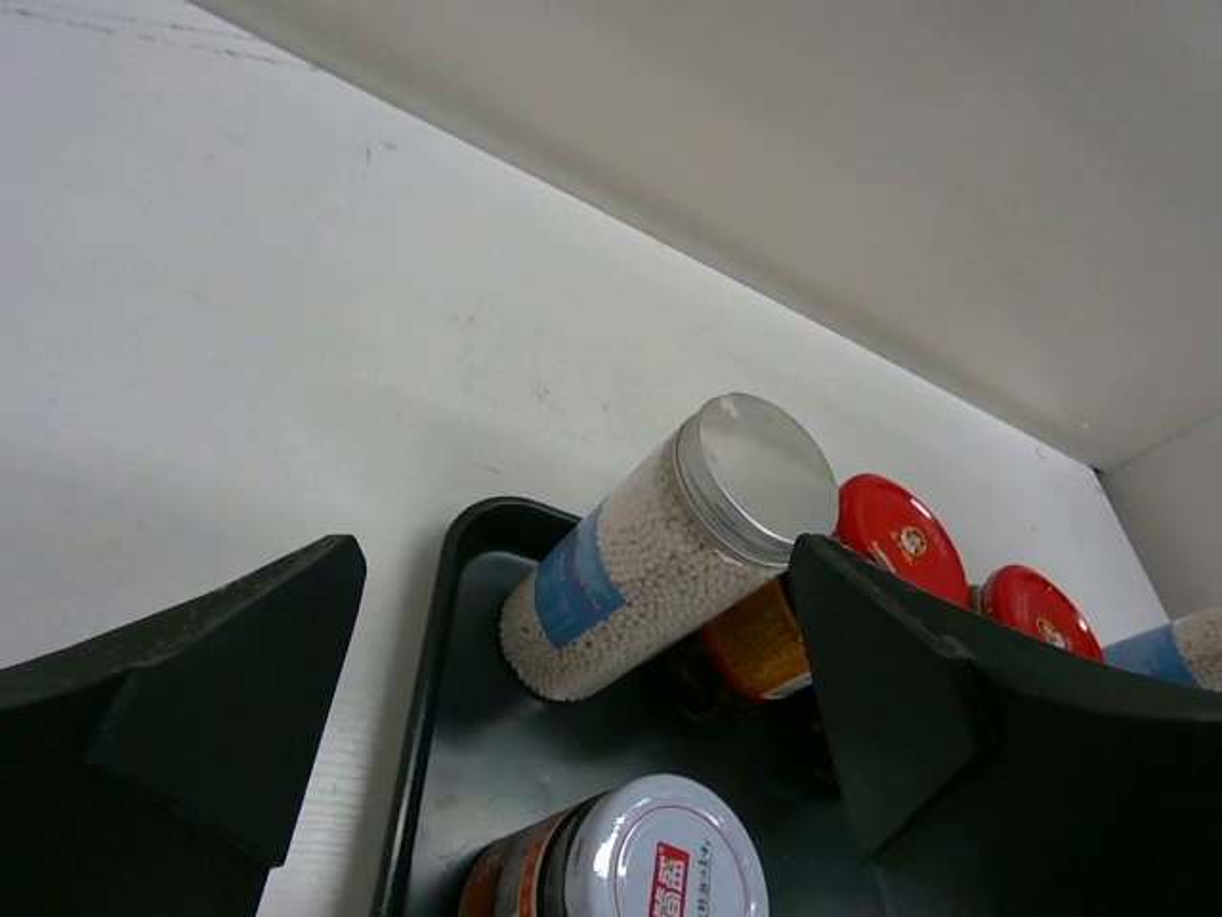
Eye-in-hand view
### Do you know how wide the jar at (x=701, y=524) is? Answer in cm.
5.5

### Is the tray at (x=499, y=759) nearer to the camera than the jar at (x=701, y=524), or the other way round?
jar

